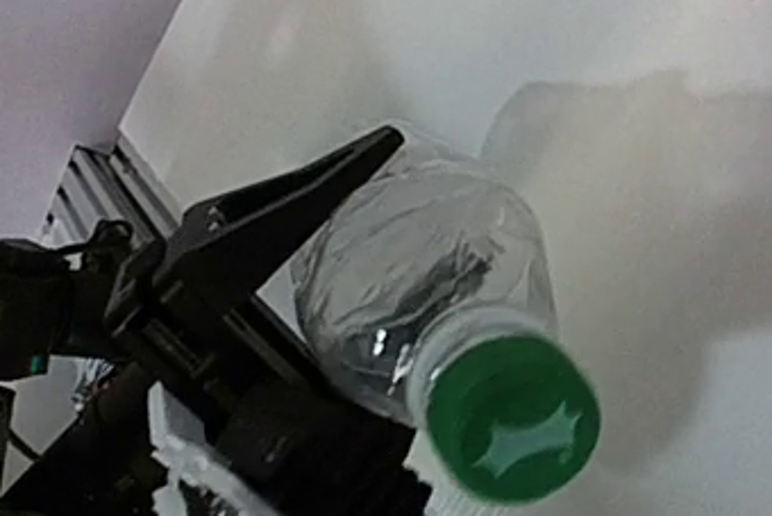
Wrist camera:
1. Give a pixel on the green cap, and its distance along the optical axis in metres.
(512, 417), 0.134 meters
